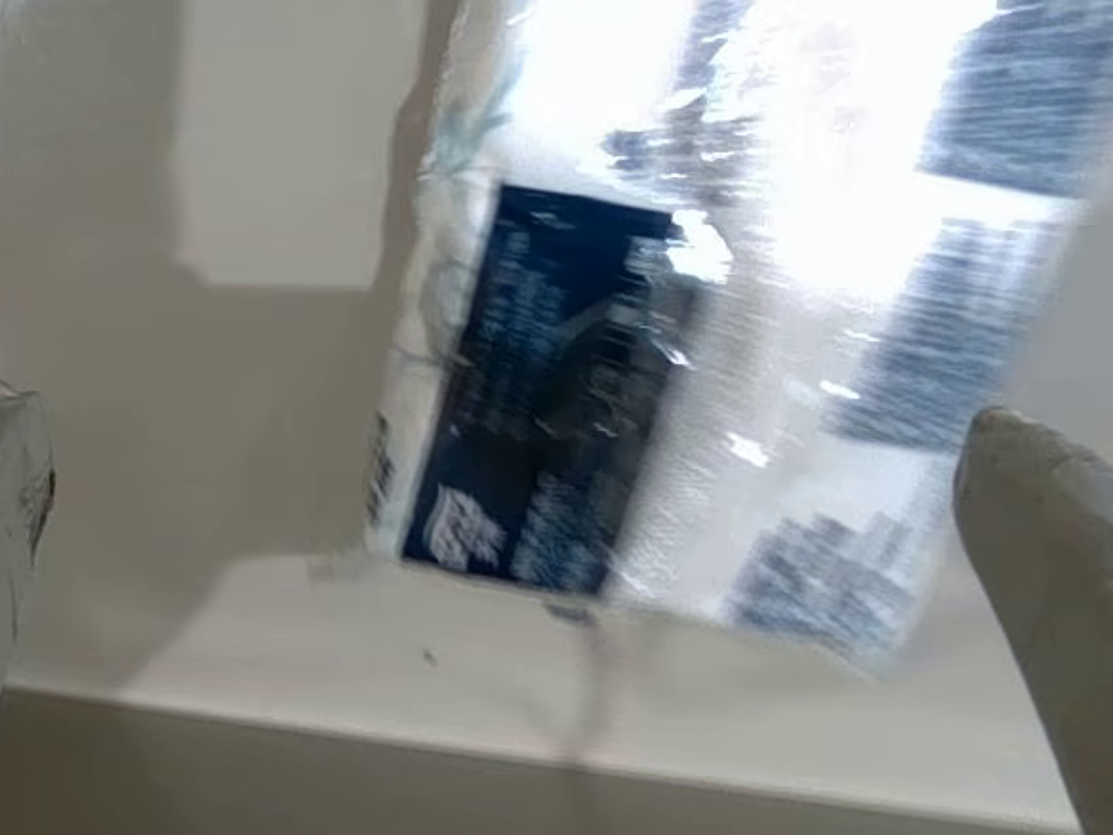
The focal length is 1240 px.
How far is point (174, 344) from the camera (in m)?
0.254
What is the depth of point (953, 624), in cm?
26.2
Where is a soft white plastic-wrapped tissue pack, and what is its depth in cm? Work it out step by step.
Location: (812, 12)
Endpoints: (440, 95), (1066, 233)
Span in the image = sqrt((1066 - 440)^2 + (233 - 95)^2) = 641 px
Physical span: about 10.4 cm
Depth = focal length * physical span / span in the image = 1240 * 10.4 / 641 = 20.1 cm
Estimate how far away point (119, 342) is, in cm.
25.5
